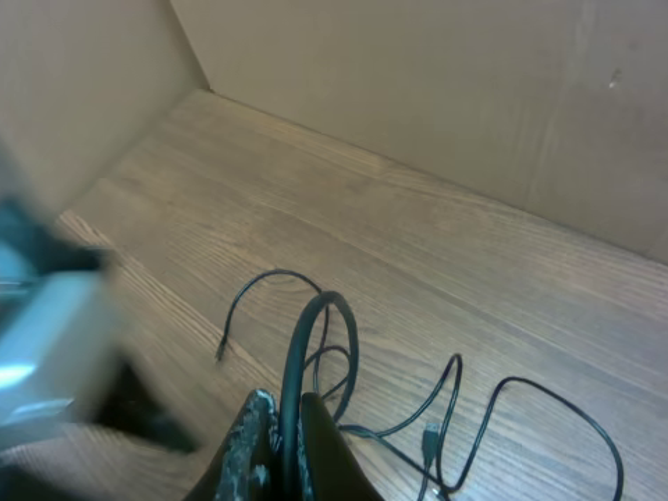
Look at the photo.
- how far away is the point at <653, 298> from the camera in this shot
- 54.9 centimetres.
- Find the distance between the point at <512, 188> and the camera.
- 62.7 centimetres.
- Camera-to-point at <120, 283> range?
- 72.4 centimetres.
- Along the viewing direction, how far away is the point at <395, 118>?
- 66.2 centimetres.
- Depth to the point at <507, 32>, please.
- 46.4 centimetres.
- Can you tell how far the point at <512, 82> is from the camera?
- 50.4 centimetres.
